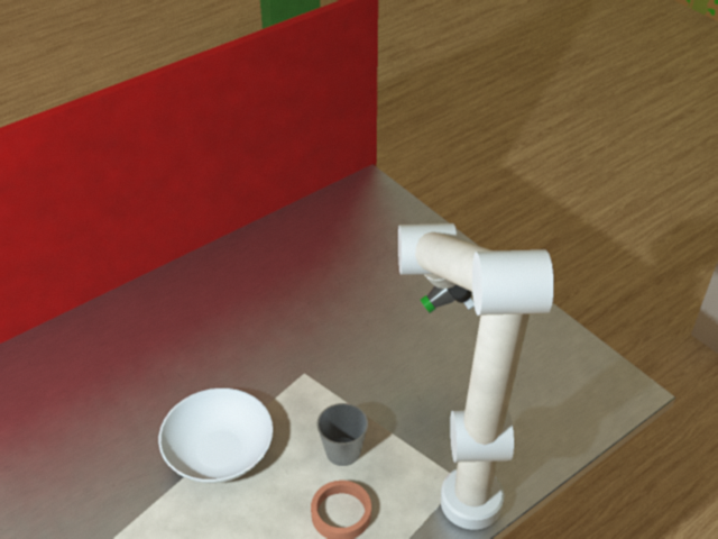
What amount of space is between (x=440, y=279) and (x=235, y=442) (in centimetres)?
45.1

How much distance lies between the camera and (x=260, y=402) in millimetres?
1554

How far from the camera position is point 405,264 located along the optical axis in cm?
134.5

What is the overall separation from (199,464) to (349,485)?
25.5cm

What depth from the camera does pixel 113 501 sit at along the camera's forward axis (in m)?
1.477

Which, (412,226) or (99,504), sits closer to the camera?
(412,226)

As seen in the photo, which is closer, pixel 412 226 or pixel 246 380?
pixel 412 226

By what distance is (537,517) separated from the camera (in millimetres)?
2368

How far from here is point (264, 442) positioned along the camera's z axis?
152.2 centimetres

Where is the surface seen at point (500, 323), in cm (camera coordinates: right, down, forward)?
(16.8, 6.5, 109.4)

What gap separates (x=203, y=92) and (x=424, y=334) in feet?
1.989

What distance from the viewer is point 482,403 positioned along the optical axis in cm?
123.1

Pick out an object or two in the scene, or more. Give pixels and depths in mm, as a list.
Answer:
- bowl (215, 435): 1562 mm
- cup (342, 430): 1549 mm

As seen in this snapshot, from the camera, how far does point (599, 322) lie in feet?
9.373

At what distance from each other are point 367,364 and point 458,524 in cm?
36.1

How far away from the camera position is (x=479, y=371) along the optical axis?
1.187m

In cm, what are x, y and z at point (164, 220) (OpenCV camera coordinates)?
(-38.2, -9.6, 180.7)

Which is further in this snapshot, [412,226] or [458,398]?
[458,398]
